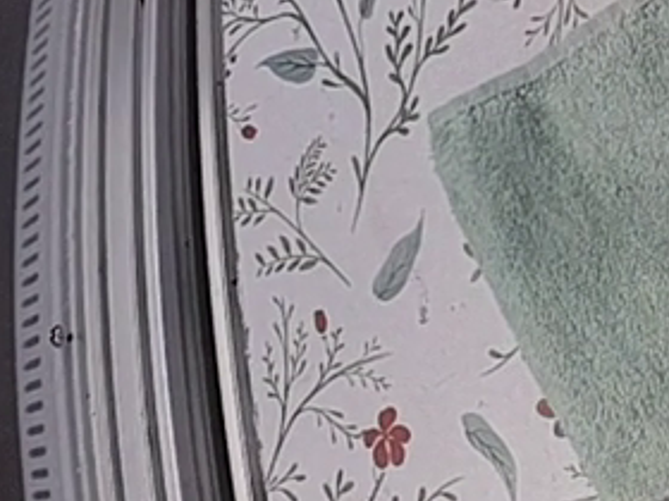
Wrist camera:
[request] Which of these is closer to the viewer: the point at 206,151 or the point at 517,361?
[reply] point at 517,361
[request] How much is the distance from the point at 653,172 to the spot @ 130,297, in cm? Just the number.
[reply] 24.0
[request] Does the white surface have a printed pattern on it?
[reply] Yes, it is printed with leaves, stems and flowers.
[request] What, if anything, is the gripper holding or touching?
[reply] No gripper can be seen holding or touching anything in this view.
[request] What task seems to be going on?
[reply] Possibly handling or folding a towel
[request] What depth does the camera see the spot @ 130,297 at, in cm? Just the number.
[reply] 36.0
